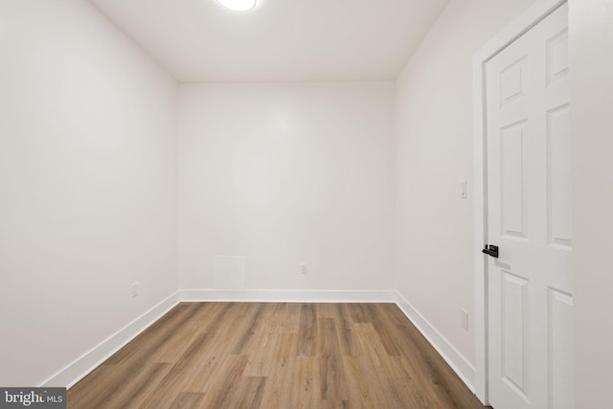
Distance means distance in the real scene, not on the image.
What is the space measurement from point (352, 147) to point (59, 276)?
2.89 metres

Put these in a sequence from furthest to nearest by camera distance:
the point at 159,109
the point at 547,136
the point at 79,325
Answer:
the point at 159,109 > the point at 79,325 > the point at 547,136

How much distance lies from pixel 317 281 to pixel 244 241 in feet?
3.37

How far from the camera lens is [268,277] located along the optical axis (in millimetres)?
3225

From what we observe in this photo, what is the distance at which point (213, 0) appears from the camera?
6.27ft

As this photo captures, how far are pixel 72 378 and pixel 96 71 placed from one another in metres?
2.18

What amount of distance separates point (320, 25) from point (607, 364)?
257 centimetres

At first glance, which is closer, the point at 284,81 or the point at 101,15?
the point at 101,15

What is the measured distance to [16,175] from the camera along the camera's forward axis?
1.43m

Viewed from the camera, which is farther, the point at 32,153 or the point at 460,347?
the point at 460,347

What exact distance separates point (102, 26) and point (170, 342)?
2.63 m

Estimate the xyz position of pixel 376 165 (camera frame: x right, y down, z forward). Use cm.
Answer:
(87, -48, 321)

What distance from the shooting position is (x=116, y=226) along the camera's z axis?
85.6 inches

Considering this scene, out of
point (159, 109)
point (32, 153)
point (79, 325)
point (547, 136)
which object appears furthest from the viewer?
point (159, 109)

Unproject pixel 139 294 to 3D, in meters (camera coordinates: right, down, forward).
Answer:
(-1.58, 0.85, 2.46)

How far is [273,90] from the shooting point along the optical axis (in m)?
3.21

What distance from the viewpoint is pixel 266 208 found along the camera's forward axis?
3.23 m

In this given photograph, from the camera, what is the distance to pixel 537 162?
1219mm

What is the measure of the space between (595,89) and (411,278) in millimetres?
2224

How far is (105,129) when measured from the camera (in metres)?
2.07

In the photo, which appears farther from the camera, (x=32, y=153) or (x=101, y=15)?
(x=101, y=15)

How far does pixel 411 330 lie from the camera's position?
2.44 meters

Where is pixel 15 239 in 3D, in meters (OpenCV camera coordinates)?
(-1.59, 0.19, 1.42)
